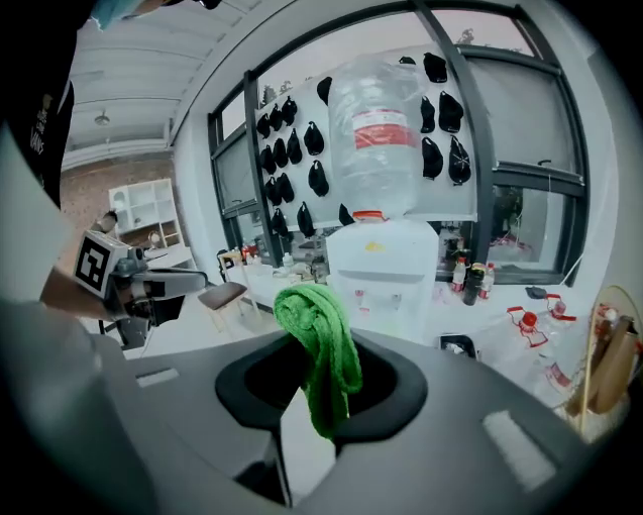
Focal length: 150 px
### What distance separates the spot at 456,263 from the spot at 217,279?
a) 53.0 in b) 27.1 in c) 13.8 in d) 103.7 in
d

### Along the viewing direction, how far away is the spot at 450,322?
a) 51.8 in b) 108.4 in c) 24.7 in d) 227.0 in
c

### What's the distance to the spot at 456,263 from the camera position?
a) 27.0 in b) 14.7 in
a

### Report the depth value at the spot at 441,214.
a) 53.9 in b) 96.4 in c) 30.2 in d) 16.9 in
c

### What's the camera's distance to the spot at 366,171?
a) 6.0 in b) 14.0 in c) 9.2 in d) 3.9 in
b

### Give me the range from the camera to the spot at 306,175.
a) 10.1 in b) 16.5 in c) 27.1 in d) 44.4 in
d

